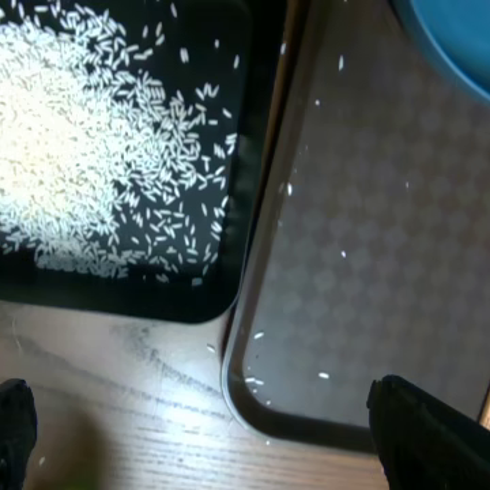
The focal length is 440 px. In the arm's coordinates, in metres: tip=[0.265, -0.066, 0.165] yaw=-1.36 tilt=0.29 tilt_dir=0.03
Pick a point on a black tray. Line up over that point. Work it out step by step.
Black tray: at (394, 245)
Spot straight below the gripper: (181, 253)
Offset right in the picture ≈ 0.129 m
Offset up in the picture ≈ 0.006 m
Picture right, in the arm's axes = (cos(yaw), sin(yaw)) = (cos(-1.36), sin(-1.36)) = (0.209, -0.978)
Picture up, in the arm's axes = (-sin(yaw), cos(yaw)) = (0.978, 0.209)
Move = offset right × picture right + offset up × picture up = 0.129 × (0.209, -0.978) + 0.006 × (0.978, 0.209) = (0.033, -0.125) m
New position = tip + move = (0.265, -0.066) + (0.033, -0.125) = (0.298, -0.191) m
Distance to move = √(0.033² + (-0.125)²) = 0.129 m
Lined up before the move (within 0.02 m)? 0.129 ≥ 0.02, so no
